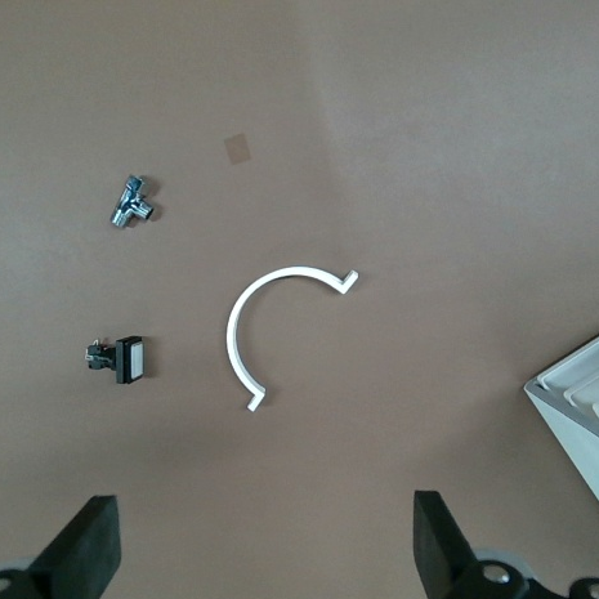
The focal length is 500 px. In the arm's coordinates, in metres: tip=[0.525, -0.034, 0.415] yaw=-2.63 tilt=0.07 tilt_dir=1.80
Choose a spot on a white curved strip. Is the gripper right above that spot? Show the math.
White curved strip: at (294, 271)
Going straight down, the gripper lands at: (298, 312)
Offset right in the picture ≈ -0.004 m
Offset up in the picture ≈ 0.048 m
Picture right, in the arm's axes = (cos(yaw), sin(yaw)) = (cos(-2.63), sin(-2.63)) = (-0.872, -0.490)
Picture up, in the arm's axes = (-sin(yaw), cos(yaw)) = (0.490, -0.872)
Move = offset right × picture right + offset up × picture up = -0.004 × (-0.872, -0.490) + 0.048 × (0.490, -0.872) = (0.027, -0.040) m
New position = tip + move = (0.525, -0.034) + (0.027, -0.040) = (0.552, -0.074) m
Distance to move = √(0.027² + (-0.040)²) = 0.048 m
Lined up (within 0.02 m)? 0.048 ≥ 0.02, so no
